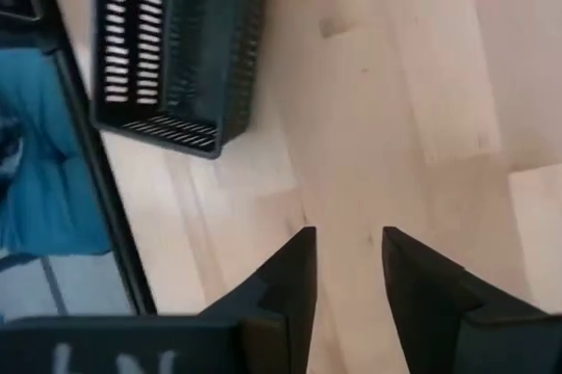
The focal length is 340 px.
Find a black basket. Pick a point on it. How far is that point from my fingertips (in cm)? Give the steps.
Where the fingertips would meet: at (356, 245), depth ~ 10.9 cm
Black basket: at (174, 72), depth ~ 27.7 cm
Forward = object depth - fingertip depth = 27.7 - 10.9 = 16.8 cm
Right of the fingertips ~ -13.3 cm
Down from the fingertips ~ -11.4 cm
Total distance = sqrt(forward**2 + right**2 + down**2) = sqrt(16.8**2 + (-13.3)**2 + (-11.4)**2) = 24.3 cm
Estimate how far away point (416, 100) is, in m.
0.218
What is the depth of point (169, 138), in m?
0.237
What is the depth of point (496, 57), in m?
0.198
